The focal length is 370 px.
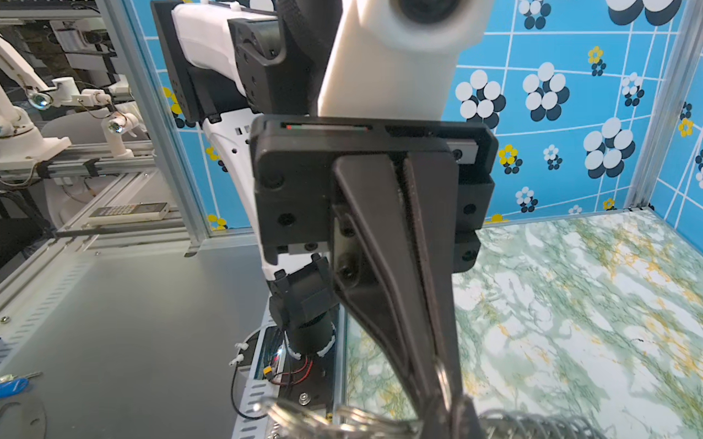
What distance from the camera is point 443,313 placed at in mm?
112

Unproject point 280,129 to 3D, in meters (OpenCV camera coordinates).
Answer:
(-0.024, -0.031, 0.146)

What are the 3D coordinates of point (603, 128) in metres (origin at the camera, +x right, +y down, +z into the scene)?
(0.568, -0.195, 0.728)

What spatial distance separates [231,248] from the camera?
0.823 m

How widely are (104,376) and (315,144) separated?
61.6 centimetres

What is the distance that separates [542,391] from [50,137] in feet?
4.866

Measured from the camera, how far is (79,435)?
554mm

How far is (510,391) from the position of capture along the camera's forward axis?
0.476m

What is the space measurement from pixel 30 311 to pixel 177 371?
312 millimetres

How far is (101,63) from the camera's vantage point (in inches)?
33.53

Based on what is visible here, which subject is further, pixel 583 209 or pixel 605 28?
pixel 583 209

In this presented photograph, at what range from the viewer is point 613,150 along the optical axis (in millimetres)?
753

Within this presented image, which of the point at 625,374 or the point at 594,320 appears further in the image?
the point at 594,320

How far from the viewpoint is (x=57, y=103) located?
1.133 metres

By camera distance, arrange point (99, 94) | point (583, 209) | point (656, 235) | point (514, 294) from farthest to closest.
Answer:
point (99, 94) → point (583, 209) → point (656, 235) → point (514, 294)

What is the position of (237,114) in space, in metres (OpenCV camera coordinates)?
(-0.128, -0.119, 0.486)

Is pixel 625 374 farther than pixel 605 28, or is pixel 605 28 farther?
pixel 605 28

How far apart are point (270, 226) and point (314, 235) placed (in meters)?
0.018

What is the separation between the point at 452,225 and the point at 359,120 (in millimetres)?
57

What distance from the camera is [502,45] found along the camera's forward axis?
65.7cm

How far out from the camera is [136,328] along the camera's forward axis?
686 millimetres

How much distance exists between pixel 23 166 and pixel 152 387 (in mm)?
849

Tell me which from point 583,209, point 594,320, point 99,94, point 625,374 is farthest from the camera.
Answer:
point 99,94
